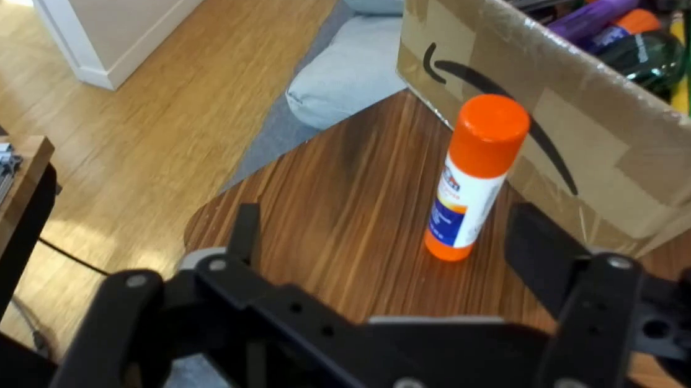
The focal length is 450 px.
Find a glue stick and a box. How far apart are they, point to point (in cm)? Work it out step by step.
Glue stick: at (467, 190), depth ≈ 20.0 cm
Box: at (600, 134), depth ≈ 20.7 cm
Difference across the image ≈ 6.8 cm
Depth difference = 20.7 − 20.0 = 0.7 cm
Total distance = √(difference across the image² + depth difference²) = √(6.8² + 0.7²) = 6.8 cm
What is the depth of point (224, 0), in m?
2.379
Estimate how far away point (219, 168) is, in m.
1.635
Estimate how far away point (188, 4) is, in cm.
231.2
